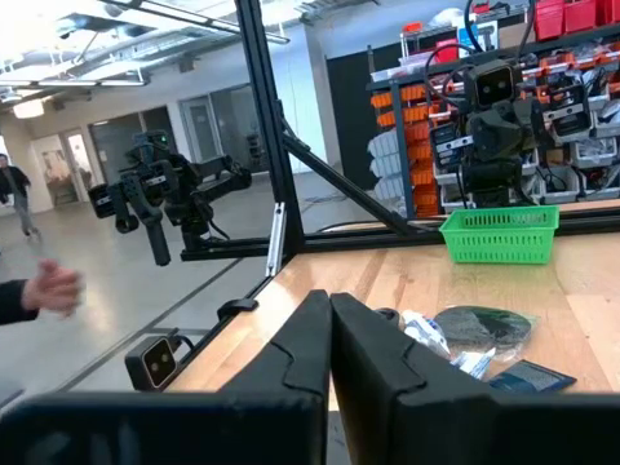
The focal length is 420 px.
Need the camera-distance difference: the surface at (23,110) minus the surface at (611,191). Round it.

227 centimeters

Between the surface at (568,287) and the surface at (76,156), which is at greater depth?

the surface at (76,156)

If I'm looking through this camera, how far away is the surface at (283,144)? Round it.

75 centimeters

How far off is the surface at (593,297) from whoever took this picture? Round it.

48 centimeters

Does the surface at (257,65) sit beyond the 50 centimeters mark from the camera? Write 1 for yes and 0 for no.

1

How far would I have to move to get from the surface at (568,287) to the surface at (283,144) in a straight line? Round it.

48 centimeters

